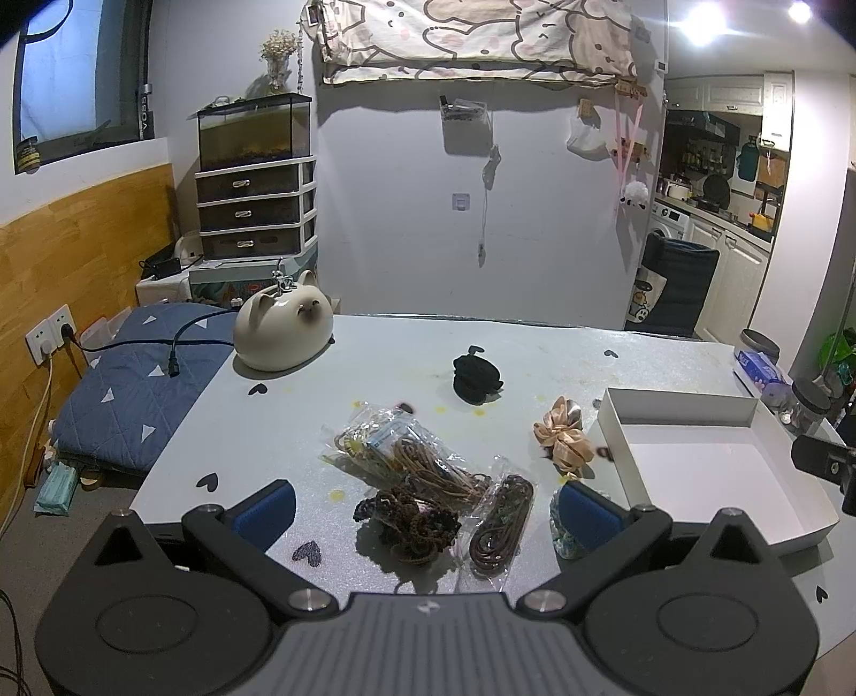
As seen in the photo, which lies farther from the camera: the cream cat-shaped ceramic pot at pixel [284, 332] or the dark brown scrunchie at pixel [412, 522]?
A: the dark brown scrunchie
B: the cream cat-shaped ceramic pot
B
ok so the blue quilted cushion at pixel [139, 375] and the black scrunchie at pixel [476, 379], which one is further away from the camera in this shot
A: the black scrunchie
B: the blue quilted cushion
B
In three-dimensional space, how far apart are the cream cat-shaped ceramic pot at pixel [284, 332] and the blue quilted cushion at pixel [139, 375]?
A: 150 cm
B: 83 cm
C: 269 cm
D: 46 cm
D
Planning a pinch grasp on the black scrunchie at pixel [476, 379]: how wide is it?
A: 14 cm
B: 7 cm
C: 10 cm
B
Estimate, in the real 3D scene, the distance from the white box at pixel [674, 410] to the peach satin scrunchie at pixel [565, 437].
A: 43 cm
B: 11 cm
C: 88 cm
D: 21 cm
D
